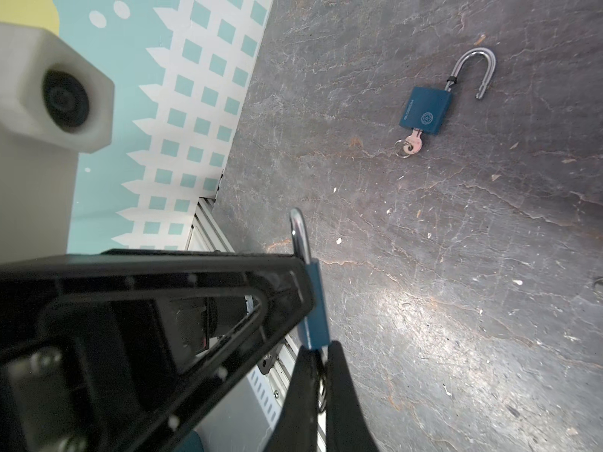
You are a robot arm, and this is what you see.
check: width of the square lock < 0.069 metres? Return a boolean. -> True
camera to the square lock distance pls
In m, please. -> 0.229 metres
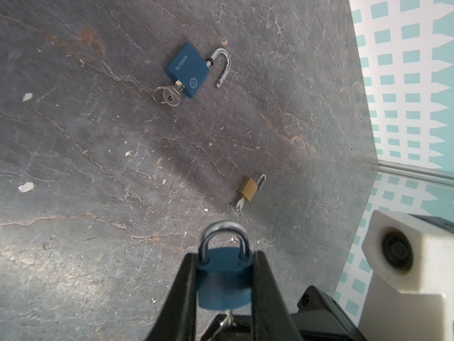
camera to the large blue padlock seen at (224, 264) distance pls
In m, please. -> 0.083 metres
